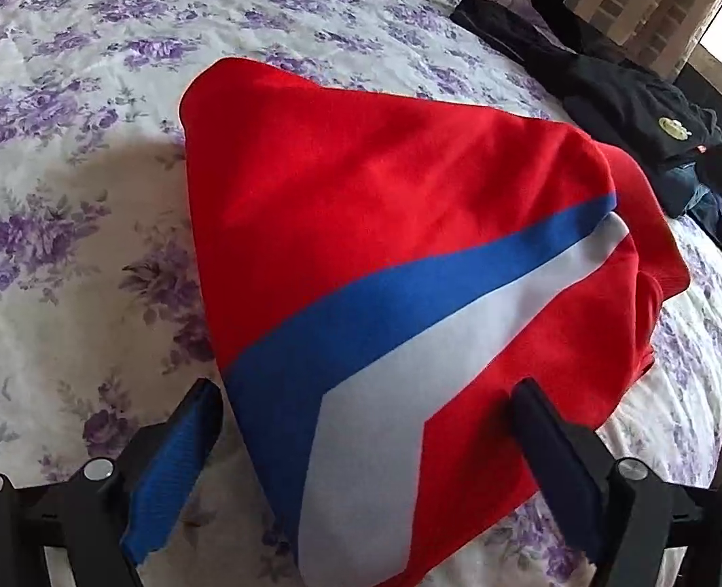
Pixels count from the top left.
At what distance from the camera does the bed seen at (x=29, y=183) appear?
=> I'd estimate 13.8 cm.
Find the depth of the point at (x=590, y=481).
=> Looks like 6.8 cm.
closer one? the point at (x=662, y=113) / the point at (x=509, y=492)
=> I'd say the point at (x=509, y=492).
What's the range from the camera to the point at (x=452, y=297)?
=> Roughly 12.4 cm.
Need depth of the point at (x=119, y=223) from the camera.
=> Roughly 14.9 cm from the viewpoint.
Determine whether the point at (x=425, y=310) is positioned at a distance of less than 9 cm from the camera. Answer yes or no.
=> no
